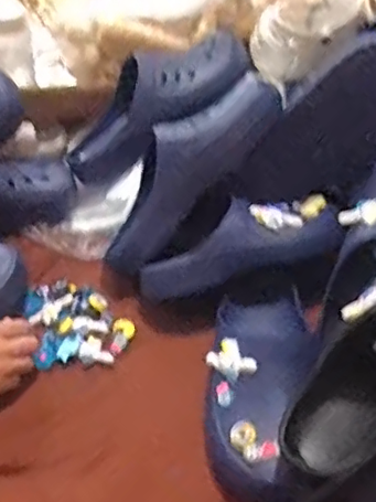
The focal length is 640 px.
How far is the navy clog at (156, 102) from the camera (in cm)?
86.8
